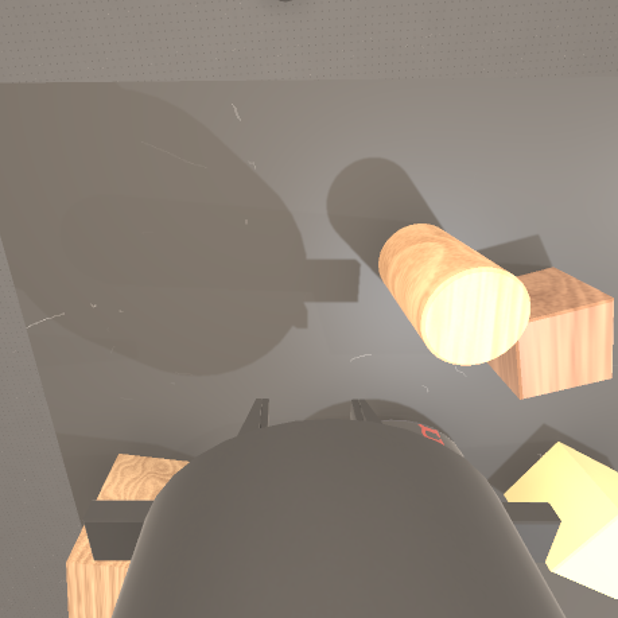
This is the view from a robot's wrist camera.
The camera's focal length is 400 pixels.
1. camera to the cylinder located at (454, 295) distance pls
11.6 centimetres
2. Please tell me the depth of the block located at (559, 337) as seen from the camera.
15.0 centimetres
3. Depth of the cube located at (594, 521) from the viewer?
18.7 centimetres
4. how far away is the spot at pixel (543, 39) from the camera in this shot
96.1 centimetres
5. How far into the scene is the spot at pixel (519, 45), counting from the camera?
96.2 centimetres
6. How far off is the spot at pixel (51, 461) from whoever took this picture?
139.6 centimetres
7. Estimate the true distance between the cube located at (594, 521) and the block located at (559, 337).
9.6 centimetres
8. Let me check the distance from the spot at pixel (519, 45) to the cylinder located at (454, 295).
115.0 centimetres
